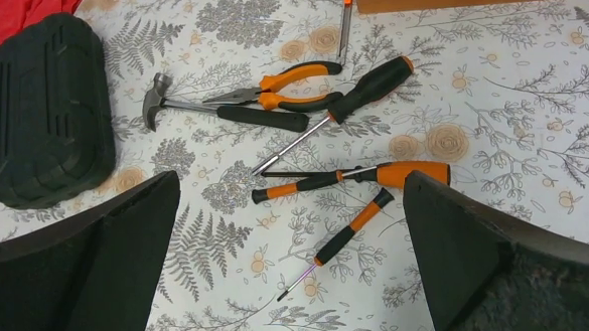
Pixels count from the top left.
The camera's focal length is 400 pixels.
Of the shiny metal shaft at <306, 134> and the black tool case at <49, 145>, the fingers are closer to the shiny metal shaft.
